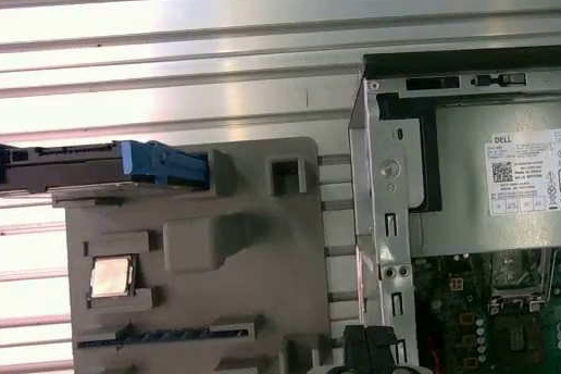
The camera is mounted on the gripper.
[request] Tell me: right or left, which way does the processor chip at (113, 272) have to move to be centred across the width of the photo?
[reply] Right
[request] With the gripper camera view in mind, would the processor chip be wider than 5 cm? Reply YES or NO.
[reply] NO
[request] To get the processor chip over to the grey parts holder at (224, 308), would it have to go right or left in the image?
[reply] Right
